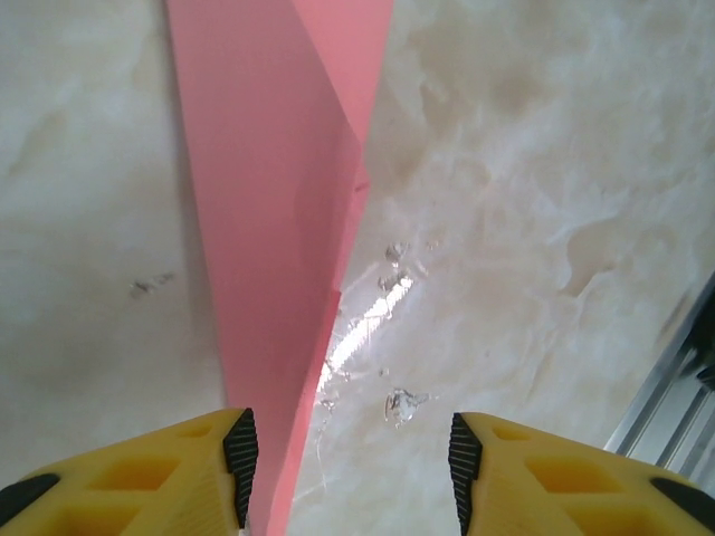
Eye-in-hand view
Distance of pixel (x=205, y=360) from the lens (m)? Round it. about 0.13 metres
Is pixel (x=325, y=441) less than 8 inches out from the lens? yep
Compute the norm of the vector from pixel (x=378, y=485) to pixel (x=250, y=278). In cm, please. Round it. about 9 centimetres
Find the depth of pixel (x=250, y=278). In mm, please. about 138 millimetres
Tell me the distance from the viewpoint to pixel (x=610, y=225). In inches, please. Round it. about 8 inches
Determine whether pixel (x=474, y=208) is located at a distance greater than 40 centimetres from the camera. nope
